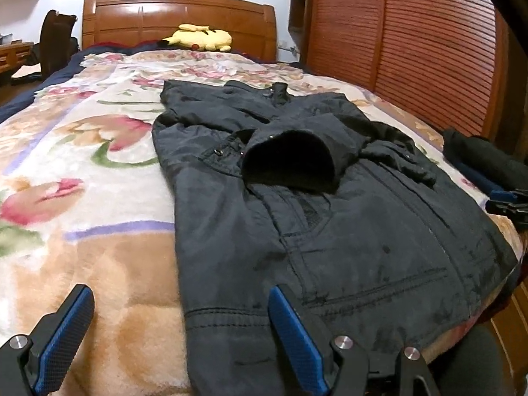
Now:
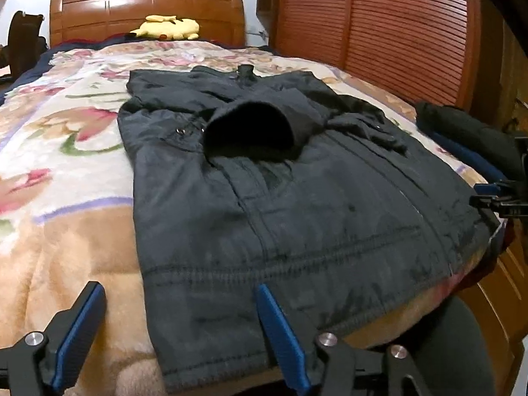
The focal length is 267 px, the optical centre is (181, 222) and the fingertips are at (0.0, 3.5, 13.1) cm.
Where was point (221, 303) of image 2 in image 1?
[261, 348]
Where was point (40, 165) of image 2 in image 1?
[71, 174]
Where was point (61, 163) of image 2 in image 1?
[93, 174]
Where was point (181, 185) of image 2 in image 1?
[224, 217]
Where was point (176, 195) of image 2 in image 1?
[220, 228]
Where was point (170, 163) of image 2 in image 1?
[211, 189]
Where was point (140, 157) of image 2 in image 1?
[182, 180]
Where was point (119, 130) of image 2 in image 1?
[154, 144]
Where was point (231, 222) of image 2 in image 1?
[273, 262]
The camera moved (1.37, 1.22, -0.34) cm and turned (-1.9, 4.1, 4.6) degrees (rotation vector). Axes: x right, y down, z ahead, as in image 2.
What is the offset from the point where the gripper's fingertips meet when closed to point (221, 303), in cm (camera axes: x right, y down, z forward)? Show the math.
Same point in image 1: (261, 348)
Lens distortion: too large to triangulate
Estimated depth ≈ 10.6 cm
Right of the camera ≈ 1.6 cm
Down from the camera ≈ 3.4 cm
Offset = (right, down, depth) − fingertips = (1.6, 3.4, 10.6) − (0.0, 3.5, 13.1) = (1.6, -0.1, -2.5) cm
Between the fingers? yes
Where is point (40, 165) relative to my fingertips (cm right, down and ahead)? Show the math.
Same point in image 1: (71, 174)
Lens distortion: too large to triangulate
Estimated depth ≈ 24.6 cm
Right of the camera ≈ -14.7 cm
Down from the camera ≈ -5.9 cm
Offset = (right, down, depth) − fingertips = (-14.7, -5.9, 24.6) − (0.0, 3.5, 13.1) = (-14.7, -9.4, 11.5) cm
Between the fingers? no
